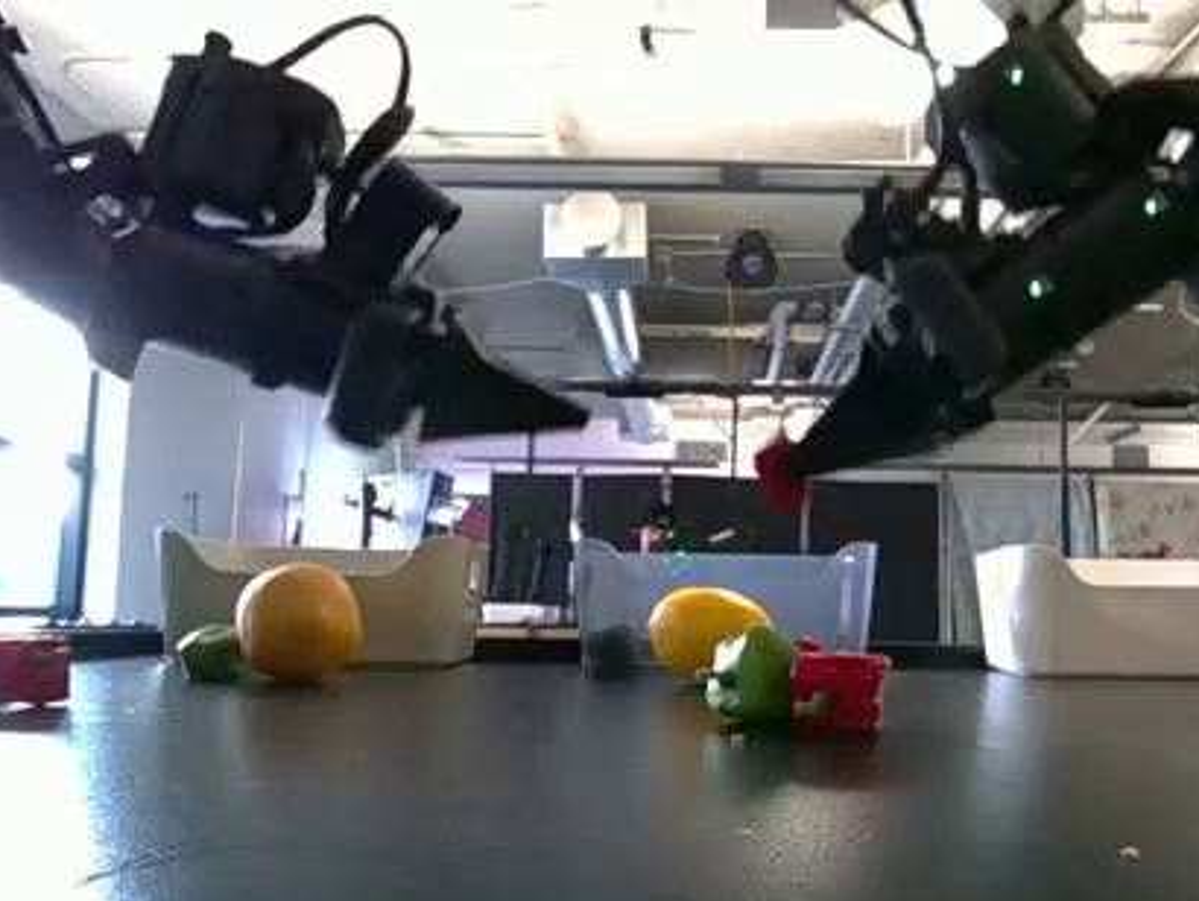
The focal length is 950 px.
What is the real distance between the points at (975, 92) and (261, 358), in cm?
34.1
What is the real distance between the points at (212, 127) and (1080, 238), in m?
0.380
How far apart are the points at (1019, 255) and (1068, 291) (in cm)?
2.7
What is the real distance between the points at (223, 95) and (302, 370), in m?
0.124
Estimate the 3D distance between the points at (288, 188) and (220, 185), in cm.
2.9
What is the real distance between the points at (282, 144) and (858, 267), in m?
0.275
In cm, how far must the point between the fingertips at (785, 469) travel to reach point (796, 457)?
1.3
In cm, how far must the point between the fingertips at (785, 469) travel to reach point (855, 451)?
3.9
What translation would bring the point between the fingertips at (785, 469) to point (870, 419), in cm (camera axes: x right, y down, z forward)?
3.7, -2.1, -2.4
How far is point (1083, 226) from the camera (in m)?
0.415
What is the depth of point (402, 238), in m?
0.413
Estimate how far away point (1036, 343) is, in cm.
42.2
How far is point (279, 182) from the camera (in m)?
0.428
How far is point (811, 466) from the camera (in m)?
0.448
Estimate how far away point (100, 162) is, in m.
0.393
